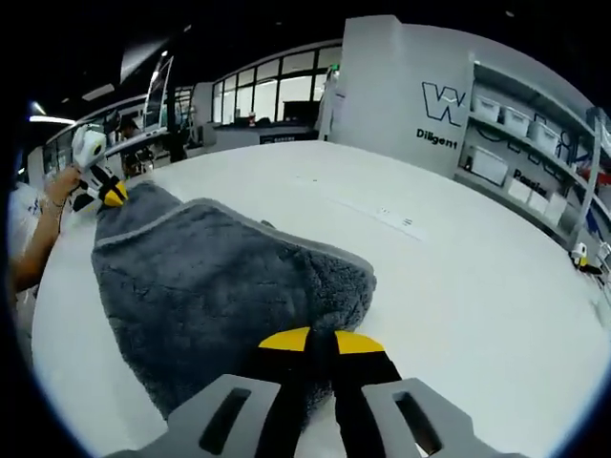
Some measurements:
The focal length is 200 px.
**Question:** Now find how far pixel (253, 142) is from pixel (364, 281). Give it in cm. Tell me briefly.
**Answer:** 225.2 cm or so.

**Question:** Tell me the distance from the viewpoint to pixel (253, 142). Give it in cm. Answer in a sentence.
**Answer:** I'd estimate 197.4 cm.

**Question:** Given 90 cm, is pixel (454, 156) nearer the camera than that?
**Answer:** Nope

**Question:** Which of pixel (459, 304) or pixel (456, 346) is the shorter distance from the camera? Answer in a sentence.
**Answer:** Pixel (456, 346) is closer to the camera.

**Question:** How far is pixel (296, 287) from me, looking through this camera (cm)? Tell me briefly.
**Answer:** About 12.5 cm from the camera.

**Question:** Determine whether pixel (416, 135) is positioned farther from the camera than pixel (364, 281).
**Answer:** Yep

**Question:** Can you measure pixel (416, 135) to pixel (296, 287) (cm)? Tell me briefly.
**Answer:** Somewhere around 251.6 cm.

